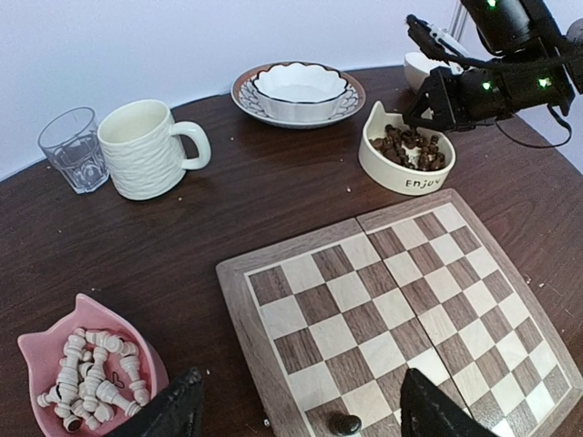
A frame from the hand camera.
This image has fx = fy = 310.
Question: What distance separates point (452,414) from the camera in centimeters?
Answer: 6.2

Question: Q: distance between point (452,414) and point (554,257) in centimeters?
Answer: 39.9

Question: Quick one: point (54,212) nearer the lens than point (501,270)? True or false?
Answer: false

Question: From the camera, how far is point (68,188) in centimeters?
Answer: 34.7

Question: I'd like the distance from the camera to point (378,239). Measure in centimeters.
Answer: 29.0

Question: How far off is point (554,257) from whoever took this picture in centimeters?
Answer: 31.7

